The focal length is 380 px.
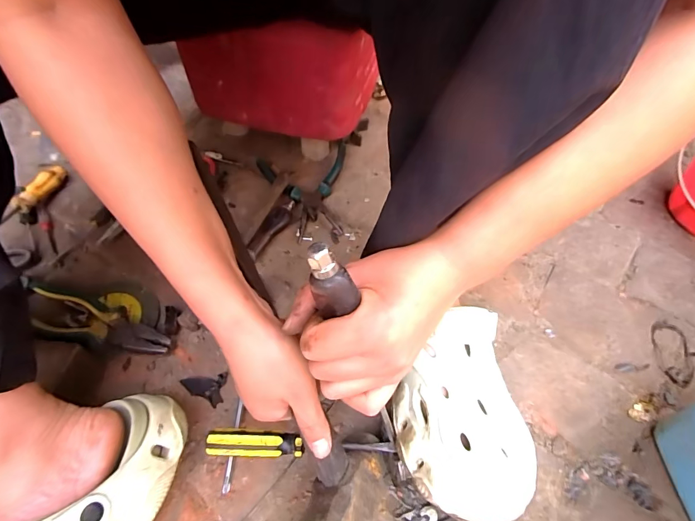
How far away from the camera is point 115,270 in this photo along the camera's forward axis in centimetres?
49.0

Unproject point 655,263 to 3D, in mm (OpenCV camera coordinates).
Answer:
(424, 4, 524)

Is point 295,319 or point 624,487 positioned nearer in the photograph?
point 295,319

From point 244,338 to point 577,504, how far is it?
0.353 meters

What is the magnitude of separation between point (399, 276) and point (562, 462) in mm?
300

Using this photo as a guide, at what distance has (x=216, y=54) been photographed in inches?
20.04

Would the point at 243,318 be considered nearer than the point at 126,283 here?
Yes

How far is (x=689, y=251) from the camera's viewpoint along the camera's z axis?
0.548m

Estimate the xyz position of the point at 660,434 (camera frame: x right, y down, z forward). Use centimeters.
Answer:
(31.4, 17.5, 38.1)

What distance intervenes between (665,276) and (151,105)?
0.630 metres

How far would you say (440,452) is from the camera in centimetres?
28.6

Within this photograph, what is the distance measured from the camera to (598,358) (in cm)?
44.4

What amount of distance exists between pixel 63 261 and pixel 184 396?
25.7cm

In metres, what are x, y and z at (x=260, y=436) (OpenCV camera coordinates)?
(-0.075, 0.151, 0.325)

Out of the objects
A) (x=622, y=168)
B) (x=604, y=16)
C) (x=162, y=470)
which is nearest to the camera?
(x=604, y=16)

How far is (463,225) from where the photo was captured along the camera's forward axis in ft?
0.826

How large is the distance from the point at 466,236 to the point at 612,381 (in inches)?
12.50

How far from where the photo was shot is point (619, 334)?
0.463 metres

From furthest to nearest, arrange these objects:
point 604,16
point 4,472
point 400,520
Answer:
point 400,520 > point 4,472 > point 604,16

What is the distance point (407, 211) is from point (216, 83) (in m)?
0.435

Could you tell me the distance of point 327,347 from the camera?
217 millimetres

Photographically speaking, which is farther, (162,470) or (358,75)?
(358,75)

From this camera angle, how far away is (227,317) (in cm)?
25.2
